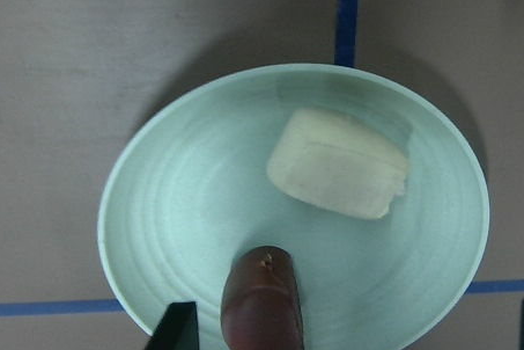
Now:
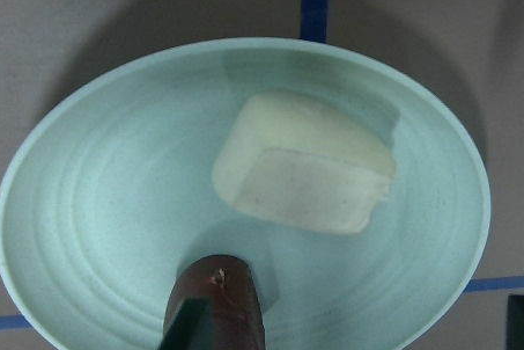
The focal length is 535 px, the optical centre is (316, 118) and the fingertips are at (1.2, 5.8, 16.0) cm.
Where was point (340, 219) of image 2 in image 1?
[365, 204]
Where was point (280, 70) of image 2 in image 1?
[319, 91]
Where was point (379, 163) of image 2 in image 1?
[396, 160]
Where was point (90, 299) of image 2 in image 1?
[161, 283]
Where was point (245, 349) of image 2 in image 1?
[287, 323]
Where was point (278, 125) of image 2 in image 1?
[317, 129]
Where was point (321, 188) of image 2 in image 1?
[350, 177]
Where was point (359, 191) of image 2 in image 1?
[380, 181]
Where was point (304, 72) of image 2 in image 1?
[338, 93]
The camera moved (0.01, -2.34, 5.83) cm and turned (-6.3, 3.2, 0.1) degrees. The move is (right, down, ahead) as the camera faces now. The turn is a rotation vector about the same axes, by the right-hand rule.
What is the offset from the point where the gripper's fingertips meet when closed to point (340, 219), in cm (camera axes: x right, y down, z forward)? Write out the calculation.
In image 1: (365, 204)
Lens distortion: small
Corrected for the turn = (365, 204) rotated by (6.3, -3.2, -0.1) degrees = (335, 144)
Parallax in y = 144 − 219 = -75 px
Pixels from centre = 144 − 118 = 26 px
Depth = (focal length × move down − pixels from centre × move ahead) / parallax = (535 × (-2.34) − 26 × 5.83) / (-75) = (-1251.9 − 151.58) / (-75) = -1403.48 / (-75) = 18.7 cm
Right of the camera = (x − centre x) × depth / focal length = (340 − 316) × 18.7 / 535 = 0.8 cm
Down from the camera = (y − centre y) × depth / focal length = (219 − 118) × 18.7 / 535 = 3.5 cm
Offset = (right, down, depth) − fingertips = (0.8, 3.5, 18.7) − (1.2, 5.8, 16.0) = (-0.4, -2.3, 2.7) cm
Between the fingers? no
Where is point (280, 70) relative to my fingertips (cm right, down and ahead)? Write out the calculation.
In image 1: (319, 91)
Lens distortion: small
Corrected for the turn = (319, 91) rotated by (6.3, -3.2, -0.1) degrees = (289, 31)
Parallax in y = 31 − 70 = -39 px
Pixels from centre = 31 − 118 = -87 px
Depth = (focal length × move down − pixels from centre × move ahead) / parallax = (535 × (-2.34) − (-87) × 5.83) / (-39) = (-1251.9 − (-507.21)) / (-39) = -744.69 / (-39) = 19.1 cm
Right of the camera = (x − centre x) × depth / focal length = (280 − 316) × 19.1 / 535 = -1.3 cm
Down from the camera = (y − centre y) × depth / focal length = (70 − 118) × 19.1 / 535 = -1.7 cm
Offset = (right, down, depth) − fingertips = (-1.3, -1.7, 19.1) − (1.2, 5.8, 16.0) = (-2.5, -7.5, 3.1) cm
Between the fingers? no
